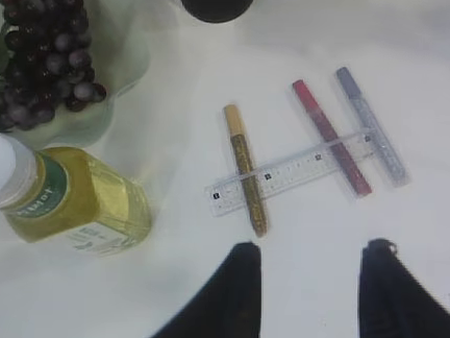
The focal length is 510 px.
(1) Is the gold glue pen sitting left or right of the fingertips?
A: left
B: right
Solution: A
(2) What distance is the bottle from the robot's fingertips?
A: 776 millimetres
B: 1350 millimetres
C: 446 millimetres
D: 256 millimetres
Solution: D
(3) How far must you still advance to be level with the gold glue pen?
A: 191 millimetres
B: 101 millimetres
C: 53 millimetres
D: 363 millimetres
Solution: D
